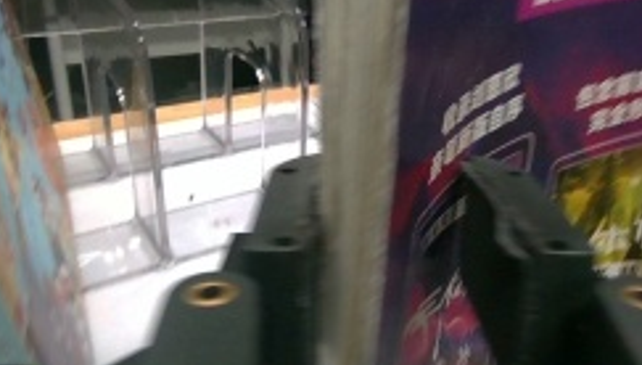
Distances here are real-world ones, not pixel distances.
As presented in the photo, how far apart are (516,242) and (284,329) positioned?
3.4 centimetres

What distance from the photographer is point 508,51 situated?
11.3 cm

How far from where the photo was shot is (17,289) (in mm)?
136

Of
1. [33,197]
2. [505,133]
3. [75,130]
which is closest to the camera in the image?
[505,133]

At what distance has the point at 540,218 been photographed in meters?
0.08

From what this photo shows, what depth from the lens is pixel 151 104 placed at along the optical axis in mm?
255

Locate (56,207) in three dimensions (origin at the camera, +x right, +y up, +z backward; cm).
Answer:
(-11.9, -1.1, -26.2)

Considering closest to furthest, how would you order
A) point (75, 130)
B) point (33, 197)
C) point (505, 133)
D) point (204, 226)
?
point (505, 133), point (33, 197), point (204, 226), point (75, 130)

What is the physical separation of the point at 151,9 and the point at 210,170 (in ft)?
0.35

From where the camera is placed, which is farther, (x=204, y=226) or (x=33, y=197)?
(x=204, y=226)

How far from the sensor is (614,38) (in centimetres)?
10.7

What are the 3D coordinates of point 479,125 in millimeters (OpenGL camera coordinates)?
(30, 11, -109)

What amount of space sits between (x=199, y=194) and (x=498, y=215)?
29.1 centimetres

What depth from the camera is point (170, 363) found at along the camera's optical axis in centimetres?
5.9

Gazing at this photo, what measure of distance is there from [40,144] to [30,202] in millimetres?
92

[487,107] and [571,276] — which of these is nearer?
[571,276]

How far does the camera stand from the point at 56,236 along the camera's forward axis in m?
0.23

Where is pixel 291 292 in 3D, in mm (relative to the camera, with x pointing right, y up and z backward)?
(-4, -15, -78)

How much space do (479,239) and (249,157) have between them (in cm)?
32.2

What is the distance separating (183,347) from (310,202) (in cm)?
3.6

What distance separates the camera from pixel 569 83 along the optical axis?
0.11 meters

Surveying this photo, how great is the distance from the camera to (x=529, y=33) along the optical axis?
0.11 m

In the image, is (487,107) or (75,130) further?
(75,130)
